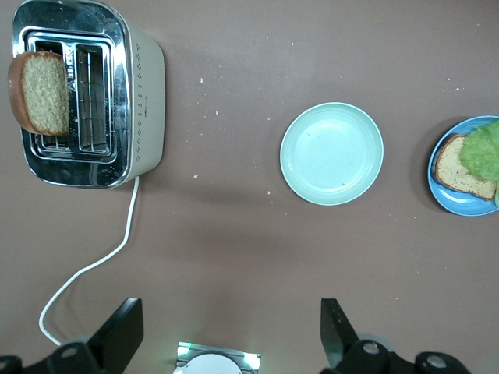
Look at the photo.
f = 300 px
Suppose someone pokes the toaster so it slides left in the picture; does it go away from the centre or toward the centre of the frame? away from the centre
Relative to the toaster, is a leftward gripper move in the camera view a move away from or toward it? toward
